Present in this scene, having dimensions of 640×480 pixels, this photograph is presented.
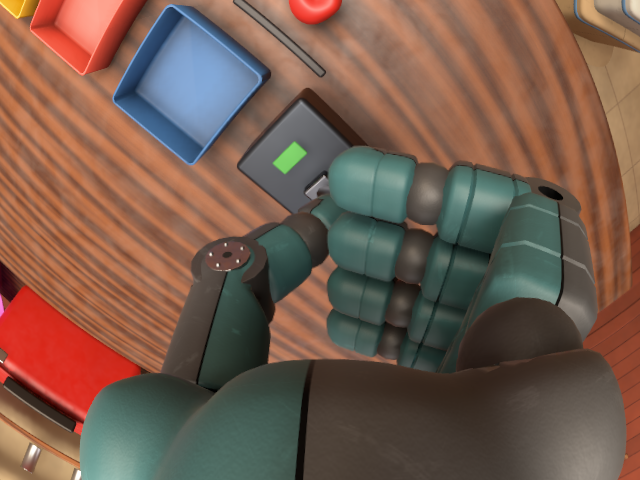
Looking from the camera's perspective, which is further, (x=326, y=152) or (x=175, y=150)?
(x=175, y=150)

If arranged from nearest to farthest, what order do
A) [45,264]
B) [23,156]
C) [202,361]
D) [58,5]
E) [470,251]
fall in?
[202,361] → [470,251] → [58,5] → [23,156] → [45,264]

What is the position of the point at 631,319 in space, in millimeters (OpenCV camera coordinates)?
(1644, 420, 1025)

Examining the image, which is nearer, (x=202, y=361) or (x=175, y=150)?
(x=202, y=361)

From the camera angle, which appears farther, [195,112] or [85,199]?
[85,199]

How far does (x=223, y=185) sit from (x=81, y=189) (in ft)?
0.85

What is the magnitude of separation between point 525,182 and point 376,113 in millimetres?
266

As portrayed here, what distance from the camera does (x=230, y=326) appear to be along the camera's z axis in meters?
0.09

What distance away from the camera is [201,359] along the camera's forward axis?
0.264 ft

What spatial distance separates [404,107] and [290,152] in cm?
14.3

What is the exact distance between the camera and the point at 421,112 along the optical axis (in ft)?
1.05

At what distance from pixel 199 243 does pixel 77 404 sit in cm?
86.5

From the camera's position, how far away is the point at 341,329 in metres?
0.15

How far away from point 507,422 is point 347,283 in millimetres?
109

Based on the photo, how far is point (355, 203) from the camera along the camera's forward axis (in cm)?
10.8

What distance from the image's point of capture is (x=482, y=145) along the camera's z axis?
13.19 inches

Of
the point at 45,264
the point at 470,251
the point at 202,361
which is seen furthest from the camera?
the point at 45,264

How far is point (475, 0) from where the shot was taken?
0.23 metres

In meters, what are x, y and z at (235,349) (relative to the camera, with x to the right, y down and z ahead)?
(-0.025, 0.033, 0.088)

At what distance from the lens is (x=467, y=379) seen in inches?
1.51

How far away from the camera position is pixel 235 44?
0.27 meters

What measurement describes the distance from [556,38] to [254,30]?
35.0 centimetres

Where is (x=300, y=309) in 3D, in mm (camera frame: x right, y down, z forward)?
(-33, 119, 525)
